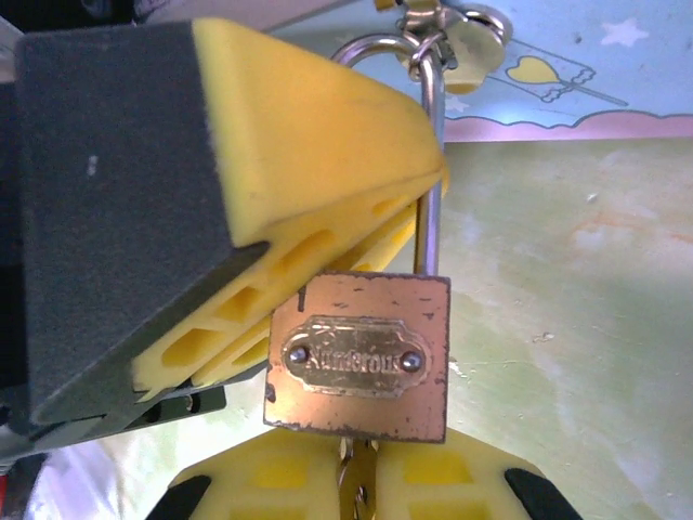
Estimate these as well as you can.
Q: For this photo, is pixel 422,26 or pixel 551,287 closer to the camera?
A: pixel 422,26
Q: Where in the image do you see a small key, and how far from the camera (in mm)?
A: 357,482, 76 mm
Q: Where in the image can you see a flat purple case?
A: I don't see any flat purple case in this image.
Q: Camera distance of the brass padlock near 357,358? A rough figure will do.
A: 62 mm
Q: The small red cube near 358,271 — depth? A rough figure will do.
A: The camera can't see the small red cube from here.
